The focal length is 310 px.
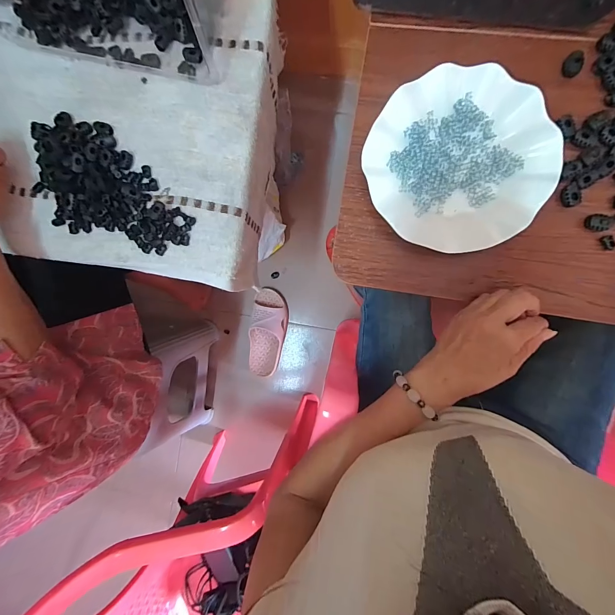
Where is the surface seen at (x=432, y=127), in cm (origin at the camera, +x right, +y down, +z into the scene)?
(13.2, -19.1, 33.2)

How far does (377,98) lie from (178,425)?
0.738 m

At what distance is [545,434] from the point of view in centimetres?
43.1

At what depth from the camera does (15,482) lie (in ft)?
1.218

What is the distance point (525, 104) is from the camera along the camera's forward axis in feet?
1.027

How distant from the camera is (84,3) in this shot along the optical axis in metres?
0.370

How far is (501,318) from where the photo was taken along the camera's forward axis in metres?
0.292

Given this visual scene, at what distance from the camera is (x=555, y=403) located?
1.418 feet

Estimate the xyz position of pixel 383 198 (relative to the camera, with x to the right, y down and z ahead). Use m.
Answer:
(0.081, -0.116, 0.333)

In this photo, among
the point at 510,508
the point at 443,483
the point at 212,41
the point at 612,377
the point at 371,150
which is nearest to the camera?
the point at 510,508

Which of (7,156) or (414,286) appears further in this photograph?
(7,156)

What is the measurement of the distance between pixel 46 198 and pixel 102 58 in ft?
0.623

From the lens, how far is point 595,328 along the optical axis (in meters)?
0.416

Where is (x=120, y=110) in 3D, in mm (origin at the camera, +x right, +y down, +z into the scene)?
(-238, -251, 399)

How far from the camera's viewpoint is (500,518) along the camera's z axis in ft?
0.642

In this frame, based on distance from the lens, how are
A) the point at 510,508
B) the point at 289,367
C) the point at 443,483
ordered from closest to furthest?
the point at 510,508 → the point at 443,483 → the point at 289,367

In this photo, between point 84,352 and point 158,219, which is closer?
point 158,219

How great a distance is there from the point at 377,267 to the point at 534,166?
7.22 inches

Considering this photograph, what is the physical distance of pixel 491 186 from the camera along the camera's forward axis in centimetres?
33.0

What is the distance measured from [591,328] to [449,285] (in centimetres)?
24.1

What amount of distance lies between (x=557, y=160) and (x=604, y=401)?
0.339 m

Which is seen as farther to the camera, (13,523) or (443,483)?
(13,523)

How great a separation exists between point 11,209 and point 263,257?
508 mm
